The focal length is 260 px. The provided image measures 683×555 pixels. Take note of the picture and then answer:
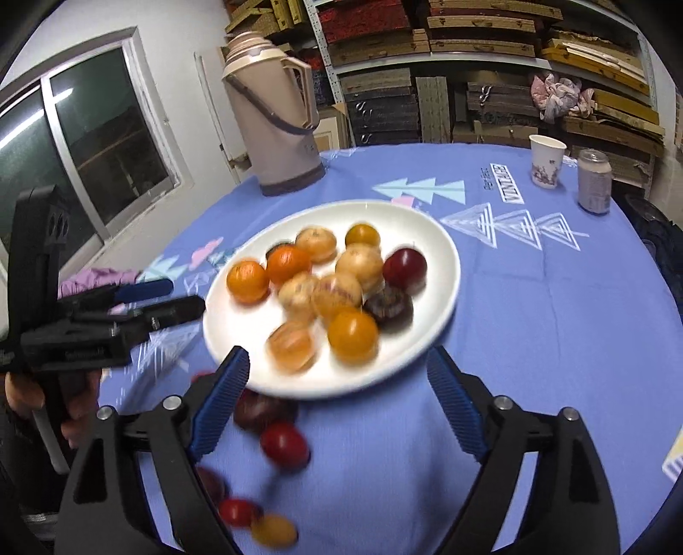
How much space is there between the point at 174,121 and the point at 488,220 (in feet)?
5.135

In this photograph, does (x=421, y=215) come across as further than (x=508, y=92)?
No

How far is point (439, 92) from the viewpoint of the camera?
39.49 inches

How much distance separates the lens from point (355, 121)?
4.219 ft

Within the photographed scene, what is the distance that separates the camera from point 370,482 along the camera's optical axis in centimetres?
13.2

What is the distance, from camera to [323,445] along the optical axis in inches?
6.29

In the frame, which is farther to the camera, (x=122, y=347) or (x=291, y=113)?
(x=291, y=113)

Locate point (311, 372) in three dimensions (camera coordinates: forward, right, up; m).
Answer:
(0.200, -0.021, -0.072)

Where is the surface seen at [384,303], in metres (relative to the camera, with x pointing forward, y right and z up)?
(0.203, 0.037, -0.018)

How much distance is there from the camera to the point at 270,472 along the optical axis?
14.9cm

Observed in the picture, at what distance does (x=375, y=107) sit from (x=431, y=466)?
150.6cm

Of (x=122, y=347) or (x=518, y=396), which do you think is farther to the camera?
(x=518, y=396)

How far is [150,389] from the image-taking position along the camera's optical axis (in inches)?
8.81

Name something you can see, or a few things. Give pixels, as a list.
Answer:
- window [86,141]

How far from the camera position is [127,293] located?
7.00 inches

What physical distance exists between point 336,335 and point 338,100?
1.494 meters

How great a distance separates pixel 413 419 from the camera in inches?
6.27

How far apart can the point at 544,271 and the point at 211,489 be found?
1.160 feet
